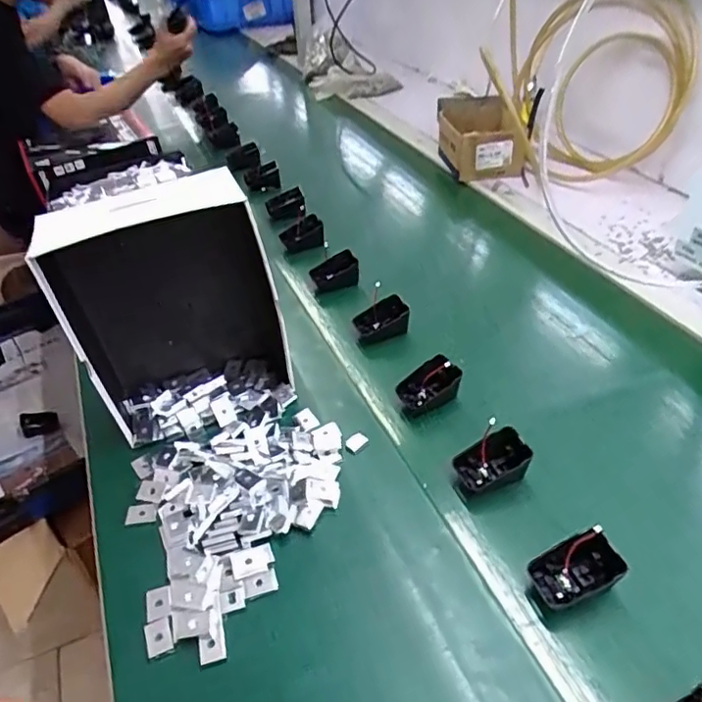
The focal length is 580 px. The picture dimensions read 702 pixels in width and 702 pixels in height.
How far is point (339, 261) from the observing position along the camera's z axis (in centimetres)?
82.4

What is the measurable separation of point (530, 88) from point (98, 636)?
4.520 feet

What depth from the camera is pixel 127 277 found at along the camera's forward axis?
60.6cm

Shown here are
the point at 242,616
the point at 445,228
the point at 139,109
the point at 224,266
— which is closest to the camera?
the point at 242,616

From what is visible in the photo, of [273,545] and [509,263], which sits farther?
[509,263]

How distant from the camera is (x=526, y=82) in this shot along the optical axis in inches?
43.29

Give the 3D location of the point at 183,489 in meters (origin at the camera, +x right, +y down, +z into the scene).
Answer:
(-0.161, 0.133, 0.558)

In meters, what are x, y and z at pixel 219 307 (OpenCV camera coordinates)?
(-0.152, -0.050, 0.672)

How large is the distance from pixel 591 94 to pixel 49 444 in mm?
1227

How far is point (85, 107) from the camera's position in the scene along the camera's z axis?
120.0cm

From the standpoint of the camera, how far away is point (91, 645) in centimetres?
117.2

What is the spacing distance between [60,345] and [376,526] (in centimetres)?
102.0

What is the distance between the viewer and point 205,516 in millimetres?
528

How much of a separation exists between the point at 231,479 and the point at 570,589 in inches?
12.22

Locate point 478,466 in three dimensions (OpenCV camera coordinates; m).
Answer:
(0.123, 0.111, 0.558)

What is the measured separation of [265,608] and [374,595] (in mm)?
91

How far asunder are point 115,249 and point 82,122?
84.0 cm

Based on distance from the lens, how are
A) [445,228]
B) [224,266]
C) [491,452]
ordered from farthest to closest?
[445,228]
[224,266]
[491,452]

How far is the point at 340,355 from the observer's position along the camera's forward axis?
71.9cm

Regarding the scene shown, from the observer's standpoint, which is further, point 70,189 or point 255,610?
point 70,189

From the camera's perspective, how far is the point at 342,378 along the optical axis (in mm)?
689

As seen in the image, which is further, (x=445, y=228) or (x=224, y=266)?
(x=445, y=228)

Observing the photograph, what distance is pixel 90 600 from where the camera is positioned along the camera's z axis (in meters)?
1.17
